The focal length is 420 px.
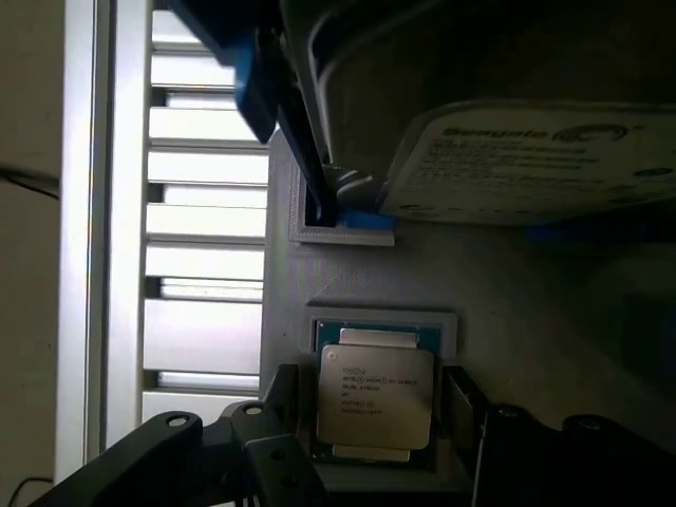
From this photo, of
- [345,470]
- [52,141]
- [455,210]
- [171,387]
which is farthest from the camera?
[52,141]

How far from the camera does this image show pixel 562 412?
6.47 inches

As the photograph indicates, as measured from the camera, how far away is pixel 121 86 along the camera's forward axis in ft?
0.569

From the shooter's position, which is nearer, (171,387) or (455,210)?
(455,210)

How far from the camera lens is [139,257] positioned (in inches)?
6.88

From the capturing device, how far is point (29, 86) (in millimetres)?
1037

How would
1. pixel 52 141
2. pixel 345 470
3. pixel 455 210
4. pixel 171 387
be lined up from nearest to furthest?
pixel 455 210 → pixel 345 470 → pixel 171 387 → pixel 52 141

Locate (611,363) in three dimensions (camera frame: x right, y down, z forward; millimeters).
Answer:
(108, 42, 163)

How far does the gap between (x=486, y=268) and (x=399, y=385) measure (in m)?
0.057

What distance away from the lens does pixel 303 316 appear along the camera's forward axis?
15.5 centimetres

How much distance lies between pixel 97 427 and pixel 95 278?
0.210 ft

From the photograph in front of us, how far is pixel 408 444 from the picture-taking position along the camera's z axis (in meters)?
0.151

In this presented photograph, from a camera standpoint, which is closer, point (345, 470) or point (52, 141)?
point (345, 470)

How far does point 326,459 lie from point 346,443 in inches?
0.47

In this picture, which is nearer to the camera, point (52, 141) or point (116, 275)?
point (116, 275)

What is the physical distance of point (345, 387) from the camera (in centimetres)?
15.2

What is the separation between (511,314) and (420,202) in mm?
79

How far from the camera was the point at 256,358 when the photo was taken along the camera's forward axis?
0.568ft

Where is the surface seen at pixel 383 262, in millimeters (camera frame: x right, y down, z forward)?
(18, 2, 165)

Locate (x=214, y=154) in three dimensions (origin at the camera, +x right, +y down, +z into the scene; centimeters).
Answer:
(-5.1, -4.3, 17.3)

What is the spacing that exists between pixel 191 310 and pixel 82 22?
12.8 cm

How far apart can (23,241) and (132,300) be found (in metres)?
1.112

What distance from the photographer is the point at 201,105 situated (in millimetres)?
174
